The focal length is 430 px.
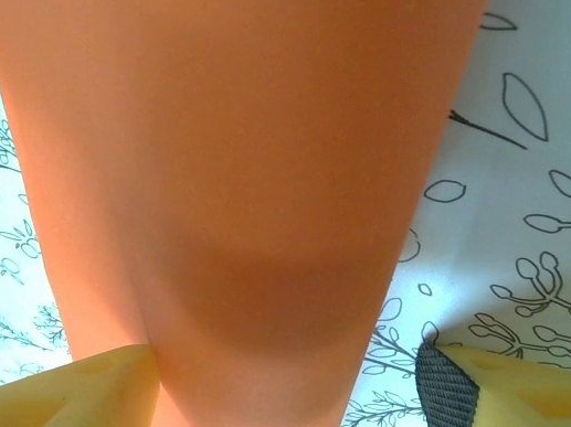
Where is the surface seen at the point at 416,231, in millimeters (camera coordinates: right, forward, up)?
(23, 76, -3)

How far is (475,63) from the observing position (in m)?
0.06

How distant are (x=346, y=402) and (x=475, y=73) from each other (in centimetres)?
8.1

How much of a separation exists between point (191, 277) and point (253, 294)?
12 millimetres

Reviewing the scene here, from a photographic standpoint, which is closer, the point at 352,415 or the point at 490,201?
the point at 490,201

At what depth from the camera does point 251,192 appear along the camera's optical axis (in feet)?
0.21

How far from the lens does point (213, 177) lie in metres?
0.07

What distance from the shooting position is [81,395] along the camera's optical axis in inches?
2.71

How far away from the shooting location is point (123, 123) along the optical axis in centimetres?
6.7

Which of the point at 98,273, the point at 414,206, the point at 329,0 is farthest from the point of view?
the point at 98,273

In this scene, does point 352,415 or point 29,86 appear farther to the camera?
point 352,415

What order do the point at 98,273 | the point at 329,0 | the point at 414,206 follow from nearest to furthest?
the point at 329,0
the point at 414,206
the point at 98,273

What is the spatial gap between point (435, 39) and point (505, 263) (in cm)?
4.2

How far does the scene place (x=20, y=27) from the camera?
2.79 inches

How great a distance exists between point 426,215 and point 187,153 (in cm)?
4.1

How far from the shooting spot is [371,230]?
0.219ft

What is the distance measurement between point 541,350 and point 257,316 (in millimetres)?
54

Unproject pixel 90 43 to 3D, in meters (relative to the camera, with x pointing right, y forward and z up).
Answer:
(-0.029, 0.063, 0.025)

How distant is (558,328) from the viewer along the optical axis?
78 mm

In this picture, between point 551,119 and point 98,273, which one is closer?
point 551,119

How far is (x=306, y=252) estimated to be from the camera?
0.222 feet

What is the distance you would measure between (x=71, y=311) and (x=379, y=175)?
96 mm

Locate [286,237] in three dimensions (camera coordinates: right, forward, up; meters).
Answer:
(0.000, 0.067, -0.004)
